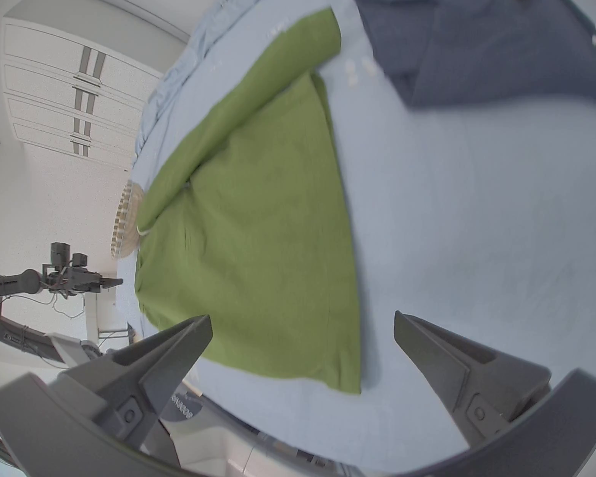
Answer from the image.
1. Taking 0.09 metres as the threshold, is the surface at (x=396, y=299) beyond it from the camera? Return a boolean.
True
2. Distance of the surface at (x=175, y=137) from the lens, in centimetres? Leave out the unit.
44.0
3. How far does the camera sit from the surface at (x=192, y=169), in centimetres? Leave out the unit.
25.1
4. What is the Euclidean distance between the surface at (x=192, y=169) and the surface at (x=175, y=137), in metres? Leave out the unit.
0.313
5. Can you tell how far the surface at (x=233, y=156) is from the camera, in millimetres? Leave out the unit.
208
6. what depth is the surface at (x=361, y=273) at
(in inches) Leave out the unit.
5.0
